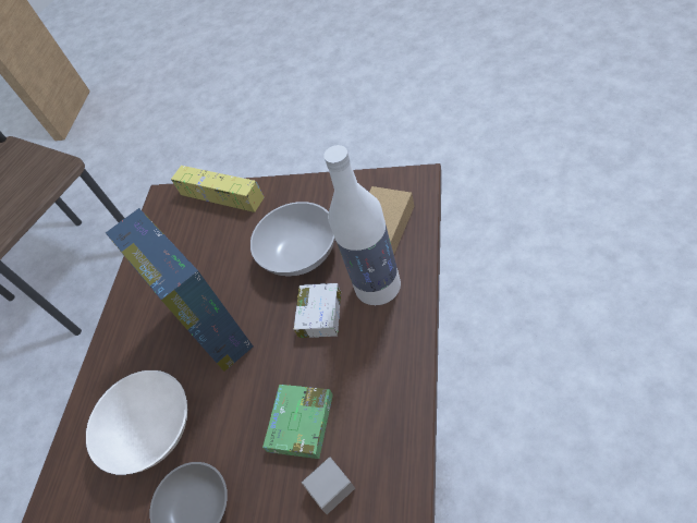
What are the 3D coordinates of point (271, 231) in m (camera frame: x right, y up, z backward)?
(-0.136, 0.053, -1.067)

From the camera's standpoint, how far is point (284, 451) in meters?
0.837

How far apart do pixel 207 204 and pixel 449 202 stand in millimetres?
1105

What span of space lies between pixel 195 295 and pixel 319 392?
22.6 centimetres

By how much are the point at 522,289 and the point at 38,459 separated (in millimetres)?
1568

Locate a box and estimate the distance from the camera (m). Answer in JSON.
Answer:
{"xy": [180, 288], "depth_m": 0.787}

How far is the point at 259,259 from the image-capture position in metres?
1.020

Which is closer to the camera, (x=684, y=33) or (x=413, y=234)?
(x=413, y=234)

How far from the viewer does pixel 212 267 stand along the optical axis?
1080 millimetres

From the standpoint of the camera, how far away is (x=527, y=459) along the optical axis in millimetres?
1540

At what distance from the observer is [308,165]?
92.10 inches

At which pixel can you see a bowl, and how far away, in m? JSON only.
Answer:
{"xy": [136, 423], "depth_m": 0.925}

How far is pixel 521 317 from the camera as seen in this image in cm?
177.3

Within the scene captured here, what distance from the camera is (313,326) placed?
92.8cm

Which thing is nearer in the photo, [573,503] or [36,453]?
[573,503]

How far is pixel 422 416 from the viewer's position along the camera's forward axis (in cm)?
83.9

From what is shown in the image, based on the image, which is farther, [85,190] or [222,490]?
[85,190]

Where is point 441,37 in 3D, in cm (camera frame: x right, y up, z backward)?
(40.6, 97.7, -262.4)

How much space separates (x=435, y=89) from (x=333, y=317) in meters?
1.737
